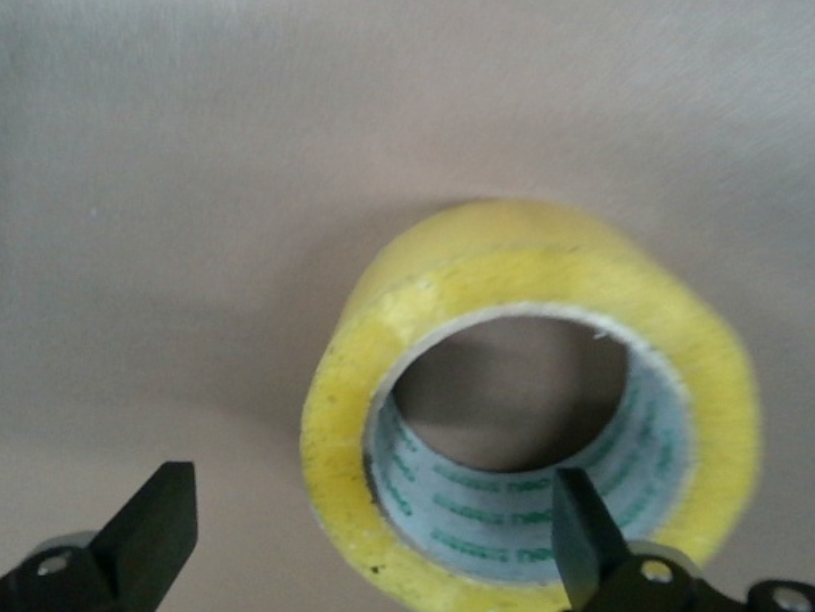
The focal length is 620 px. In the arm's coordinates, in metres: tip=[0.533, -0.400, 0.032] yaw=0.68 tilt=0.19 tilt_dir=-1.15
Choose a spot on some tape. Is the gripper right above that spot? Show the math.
Tape: at (446, 536)
Where the gripper would land: (375, 501)
Gap right in the image ≈ 0.019 m
Gap up in the image ≈ -0.013 m
Image right, in the arm's axes = (cos(yaw), sin(yaw)) = (cos(0.68), sin(0.68)) = (0.778, 0.629)
Image up, in the arm's axes = (-sin(yaw), cos(yaw)) = (-0.629, 0.778)
Move = gap right × image right + gap up × image up = 0.019 × (0.778, 0.629) + (-0.013) × (-0.629, 0.778) = (0.023, 0.002) m
Target = tip + move = (0.533, -0.400) + (0.023, 0.002) = (0.556, -0.398) m
Distance to move = √(0.023² + 0.002²) = 0.023 m
Lined up (within 0.02 m)? 0.023 ≥ 0.02, so no
